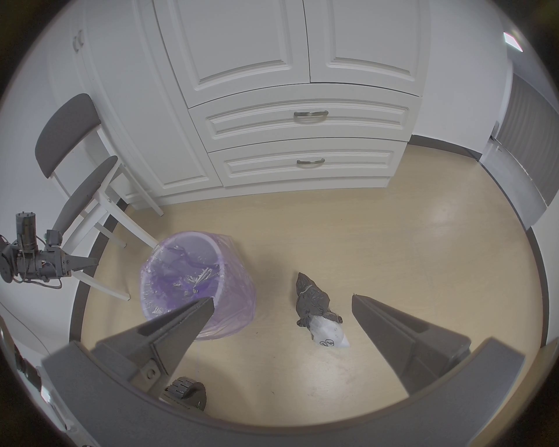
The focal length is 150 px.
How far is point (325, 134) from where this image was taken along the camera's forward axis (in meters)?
0.47

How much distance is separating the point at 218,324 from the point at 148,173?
0.78m

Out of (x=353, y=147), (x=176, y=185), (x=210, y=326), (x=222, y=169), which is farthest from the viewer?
(x=176, y=185)

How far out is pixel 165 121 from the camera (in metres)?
0.40

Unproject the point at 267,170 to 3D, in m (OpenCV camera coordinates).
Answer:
(-0.052, -0.222, 0.608)

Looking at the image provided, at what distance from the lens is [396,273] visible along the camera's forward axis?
0.43 m

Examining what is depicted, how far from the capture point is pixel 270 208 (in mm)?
669

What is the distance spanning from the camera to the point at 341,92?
34.5 centimetres

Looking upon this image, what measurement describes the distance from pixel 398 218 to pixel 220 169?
2.610 ft

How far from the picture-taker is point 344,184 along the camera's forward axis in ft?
2.16

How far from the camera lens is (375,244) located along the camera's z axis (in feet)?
1.66

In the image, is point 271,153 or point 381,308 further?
point 271,153

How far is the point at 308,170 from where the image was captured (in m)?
0.60

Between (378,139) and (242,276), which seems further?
(378,139)

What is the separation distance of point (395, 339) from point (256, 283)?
18.87 inches

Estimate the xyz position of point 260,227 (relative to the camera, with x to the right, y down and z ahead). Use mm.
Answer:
(-77, 12, 616)

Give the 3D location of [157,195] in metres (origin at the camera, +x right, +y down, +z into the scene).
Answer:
(-0.700, -0.161, 0.716)

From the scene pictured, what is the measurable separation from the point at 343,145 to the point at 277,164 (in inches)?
10.45

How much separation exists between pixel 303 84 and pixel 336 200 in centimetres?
46.7

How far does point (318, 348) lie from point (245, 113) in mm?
740

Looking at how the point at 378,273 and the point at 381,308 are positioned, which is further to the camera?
the point at 378,273

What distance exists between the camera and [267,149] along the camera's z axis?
20.60 inches

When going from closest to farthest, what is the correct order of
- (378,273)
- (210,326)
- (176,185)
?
(210,326) < (378,273) < (176,185)
